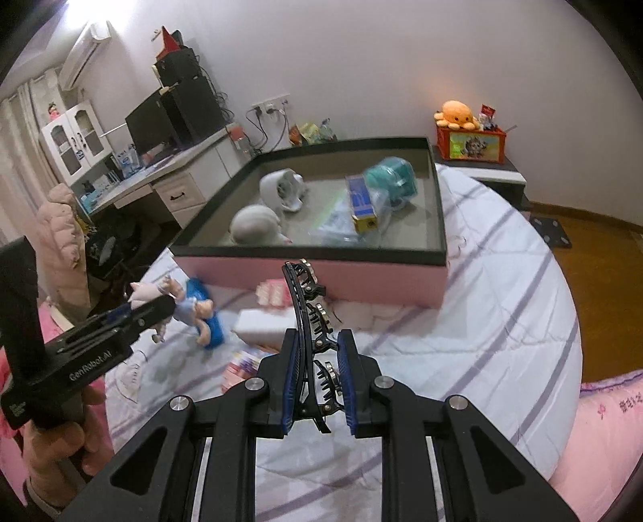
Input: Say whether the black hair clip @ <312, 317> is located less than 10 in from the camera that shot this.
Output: Yep
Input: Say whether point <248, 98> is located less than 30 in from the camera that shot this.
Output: Nope
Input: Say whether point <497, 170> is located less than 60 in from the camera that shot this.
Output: Yep
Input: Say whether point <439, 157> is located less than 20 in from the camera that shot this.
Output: Nope
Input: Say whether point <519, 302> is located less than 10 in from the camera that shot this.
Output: Yep
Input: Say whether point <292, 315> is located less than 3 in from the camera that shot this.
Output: Nope
